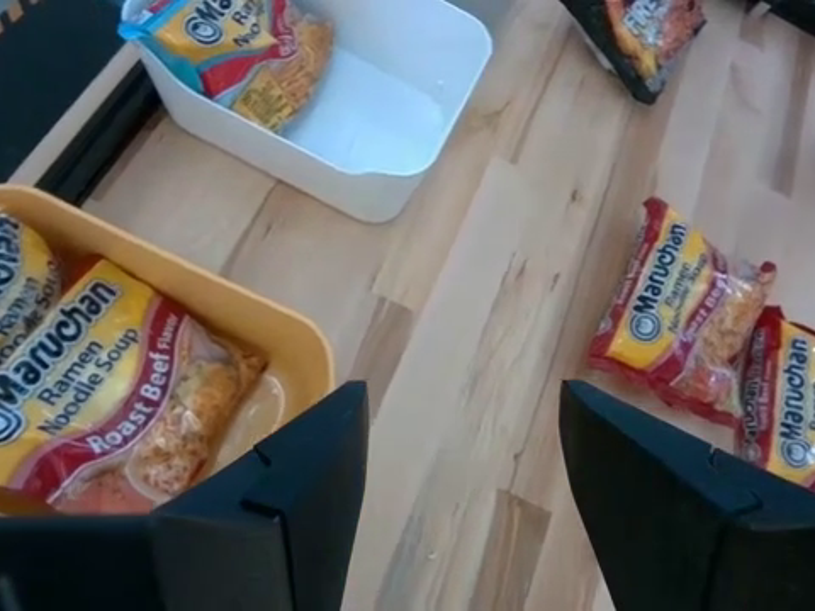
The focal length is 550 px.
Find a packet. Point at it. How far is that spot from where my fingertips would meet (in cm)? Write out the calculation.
Where the fingertips would meet: pixel (463, 407), depth ≈ 11.0 cm
Packet: pixel (676, 323), depth ≈ 38.3 cm
Forward = object depth - fingertip depth = 38.3 - 11.0 = 27.3 cm
Right of the fingertips ≈ 17.5 cm
Down from the fingertips ≈ -1.0 cm
Distance = sqrt(forward^2 + right^2 + down^2) = sqrt(27.3^2 + 17.5^2 + (-1.0)^2) = 32.4 cm
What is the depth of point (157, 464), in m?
0.26
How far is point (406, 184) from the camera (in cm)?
33.5
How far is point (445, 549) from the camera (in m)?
0.33
